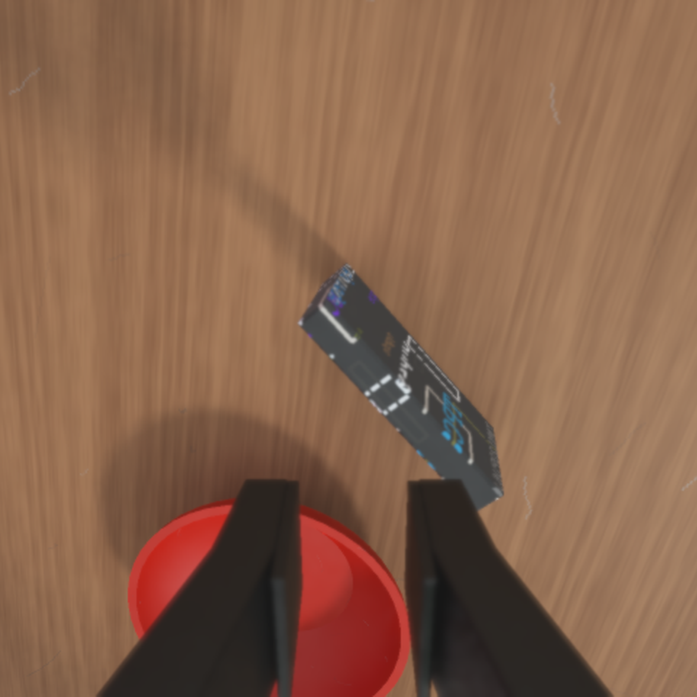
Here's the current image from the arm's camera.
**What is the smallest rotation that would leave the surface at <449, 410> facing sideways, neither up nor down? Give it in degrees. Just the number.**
0

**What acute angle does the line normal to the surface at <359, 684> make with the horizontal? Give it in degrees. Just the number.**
28

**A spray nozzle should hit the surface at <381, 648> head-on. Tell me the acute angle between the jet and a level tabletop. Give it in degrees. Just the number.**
36

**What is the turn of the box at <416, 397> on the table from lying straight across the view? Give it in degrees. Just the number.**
48

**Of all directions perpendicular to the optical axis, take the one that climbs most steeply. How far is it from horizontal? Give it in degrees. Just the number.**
23

